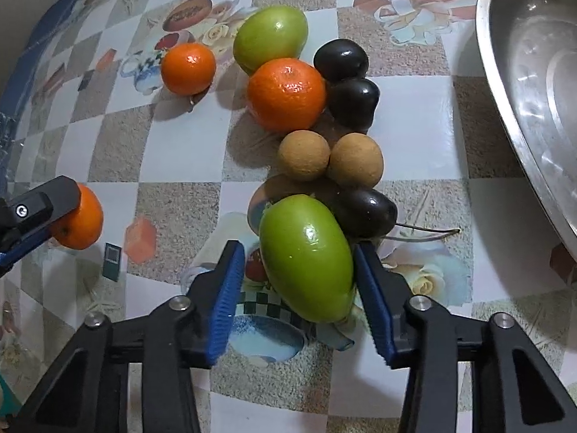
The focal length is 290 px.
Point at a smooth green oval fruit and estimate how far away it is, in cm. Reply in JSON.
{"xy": [306, 257], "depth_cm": 10.5}
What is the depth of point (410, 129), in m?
0.144
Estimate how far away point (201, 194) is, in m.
0.164
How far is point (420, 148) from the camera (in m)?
0.140
